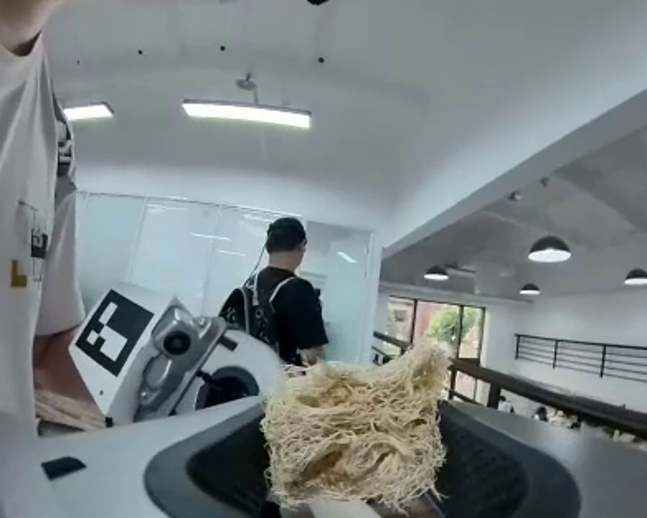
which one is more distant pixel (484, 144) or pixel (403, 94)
pixel (403, 94)
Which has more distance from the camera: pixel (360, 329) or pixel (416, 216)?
pixel (360, 329)
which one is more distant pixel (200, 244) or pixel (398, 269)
pixel (398, 269)
